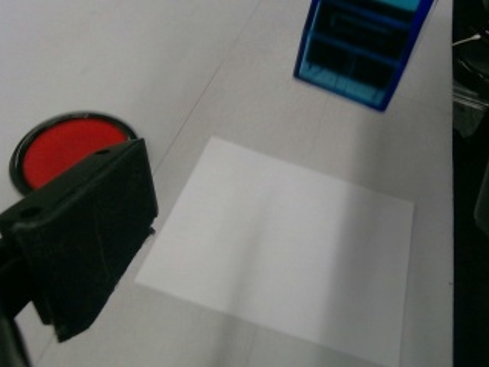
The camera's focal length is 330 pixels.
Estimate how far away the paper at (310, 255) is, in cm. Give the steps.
True span ≈ 14.6 cm
Endpoints: (174, 210), (404, 287)
Span in pixels = sqrt((404 - 174)^2 + (287 - 210)^2) = 243 px
Depth = focal length * true span / span in pixels = 330 * 14.6 / 243 = 19.8 cm
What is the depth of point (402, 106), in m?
0.281
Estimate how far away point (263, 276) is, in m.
0.188
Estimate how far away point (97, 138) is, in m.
0.202
